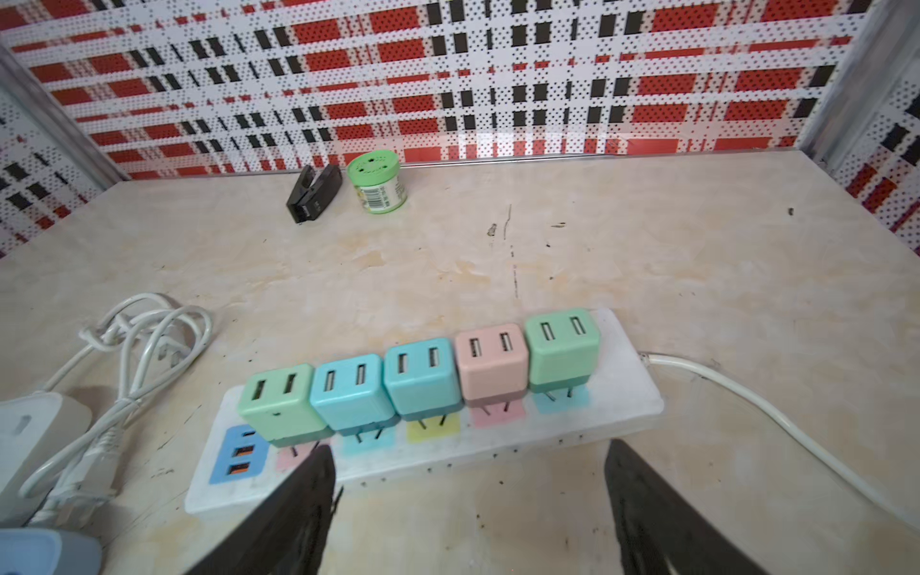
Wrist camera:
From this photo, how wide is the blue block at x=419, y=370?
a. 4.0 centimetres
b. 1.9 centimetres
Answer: a.
